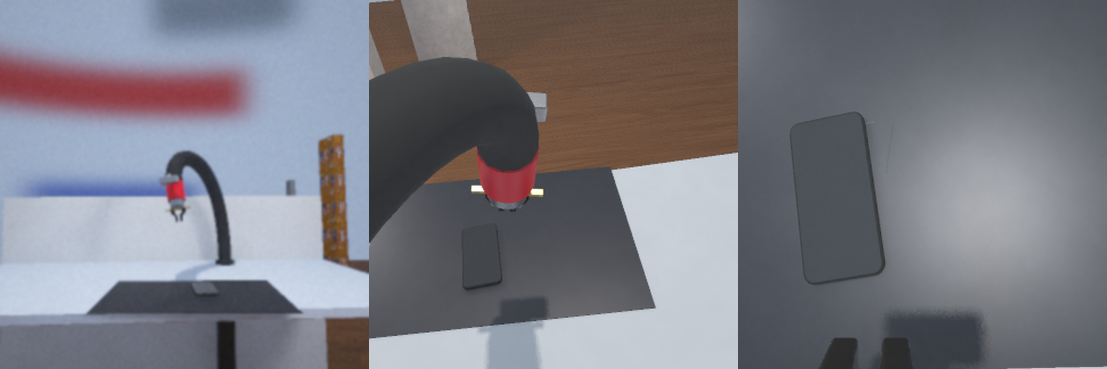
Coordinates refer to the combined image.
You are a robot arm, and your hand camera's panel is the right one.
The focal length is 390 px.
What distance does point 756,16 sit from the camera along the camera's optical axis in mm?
399

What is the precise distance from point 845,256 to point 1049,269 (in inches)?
6.64

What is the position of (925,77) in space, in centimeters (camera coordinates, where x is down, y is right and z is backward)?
(-10.0, 0.2, -36.6)

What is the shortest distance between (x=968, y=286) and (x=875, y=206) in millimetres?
103

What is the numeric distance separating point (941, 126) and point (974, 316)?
166 mm

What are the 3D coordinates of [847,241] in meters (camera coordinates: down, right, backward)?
(0.049, -0.065, -0.337)

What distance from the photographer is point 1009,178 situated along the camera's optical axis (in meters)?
0.340

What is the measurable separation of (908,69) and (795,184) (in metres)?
0.149

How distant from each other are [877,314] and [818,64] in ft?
0.790

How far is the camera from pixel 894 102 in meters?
0.365

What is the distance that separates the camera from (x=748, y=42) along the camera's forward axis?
1.293ft

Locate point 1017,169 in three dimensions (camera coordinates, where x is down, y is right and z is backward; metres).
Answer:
(-0.013, 0.081, -0.341)

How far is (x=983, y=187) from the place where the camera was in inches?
13.43

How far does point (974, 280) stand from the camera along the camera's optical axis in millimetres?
328

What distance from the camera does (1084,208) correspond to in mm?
329

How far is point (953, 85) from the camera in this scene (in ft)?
1.186

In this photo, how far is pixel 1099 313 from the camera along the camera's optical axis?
0.313 m
